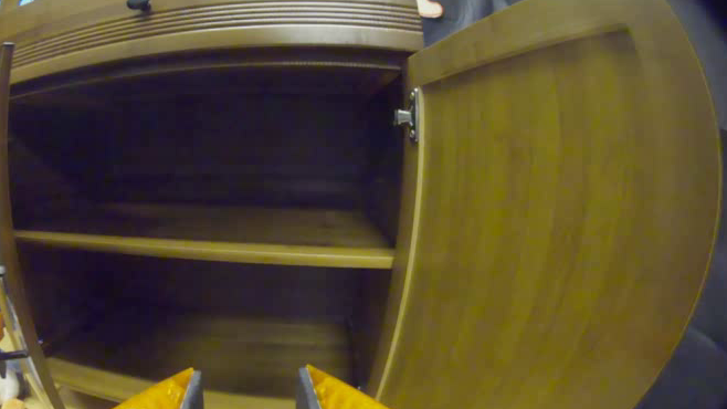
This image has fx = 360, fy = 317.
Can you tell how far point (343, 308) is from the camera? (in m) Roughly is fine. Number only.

0.71

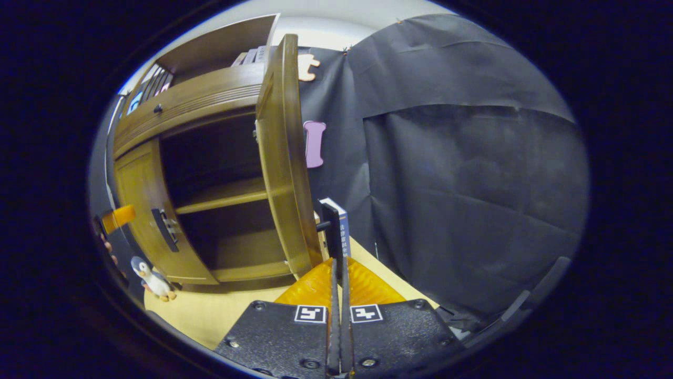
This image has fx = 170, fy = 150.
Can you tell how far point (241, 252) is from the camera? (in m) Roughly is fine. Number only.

0.54

